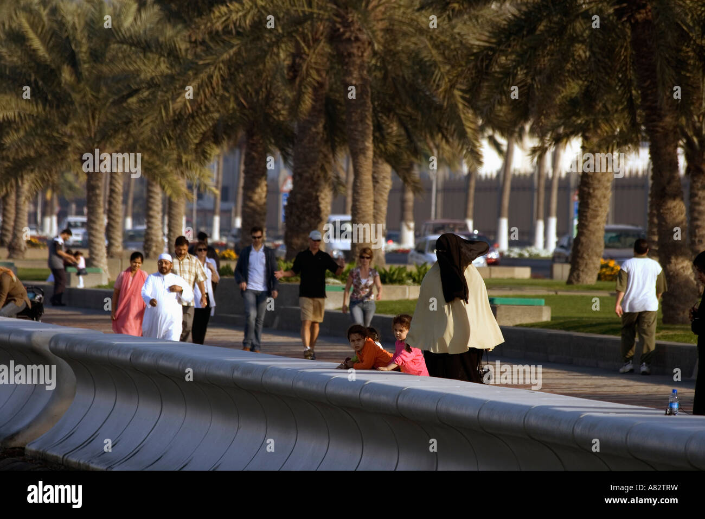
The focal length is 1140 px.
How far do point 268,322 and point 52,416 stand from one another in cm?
1279

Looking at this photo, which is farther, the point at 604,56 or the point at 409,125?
the point at 409,125

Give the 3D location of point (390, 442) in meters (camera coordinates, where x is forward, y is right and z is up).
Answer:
(6.13, 0.20, -0.98)

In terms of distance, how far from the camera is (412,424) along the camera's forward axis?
19.5ft

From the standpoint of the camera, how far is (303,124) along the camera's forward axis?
25781 millimetres

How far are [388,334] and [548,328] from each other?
2.83m

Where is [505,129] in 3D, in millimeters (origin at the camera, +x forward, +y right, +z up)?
(27219, 3660, 3103)

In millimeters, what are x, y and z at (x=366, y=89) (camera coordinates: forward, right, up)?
(24141, 305, 3602)

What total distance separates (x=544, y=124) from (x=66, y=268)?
14954 millimetres

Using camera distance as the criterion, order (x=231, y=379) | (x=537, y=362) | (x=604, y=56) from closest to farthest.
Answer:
(x=231, y=379), (x=537, y=362), (x=604, y=56)

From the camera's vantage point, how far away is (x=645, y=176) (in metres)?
59.6

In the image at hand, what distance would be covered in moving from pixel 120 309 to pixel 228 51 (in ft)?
37.0

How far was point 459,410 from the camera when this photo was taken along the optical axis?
535 centimetres

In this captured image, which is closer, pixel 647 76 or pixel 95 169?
pixel 647 76

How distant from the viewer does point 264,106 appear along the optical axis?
96.7 feet

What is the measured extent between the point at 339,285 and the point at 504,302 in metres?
4.91

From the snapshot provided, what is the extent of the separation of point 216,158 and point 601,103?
42.7 metres

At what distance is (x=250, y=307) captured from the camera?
51.3 feet

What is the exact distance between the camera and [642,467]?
4684 millimetres

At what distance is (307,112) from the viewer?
25.3 m

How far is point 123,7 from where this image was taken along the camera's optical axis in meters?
35.1
